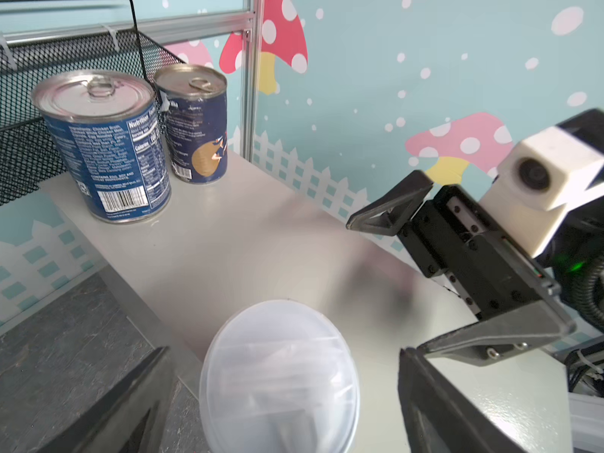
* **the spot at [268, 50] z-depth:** 64.9 cm
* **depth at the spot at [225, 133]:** 29.4 cm
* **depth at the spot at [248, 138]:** 82.8 cm
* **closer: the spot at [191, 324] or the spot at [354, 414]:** the spot at [354, 414]
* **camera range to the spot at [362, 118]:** 61.5 cm
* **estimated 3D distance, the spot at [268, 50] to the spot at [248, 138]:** 25.5 cm
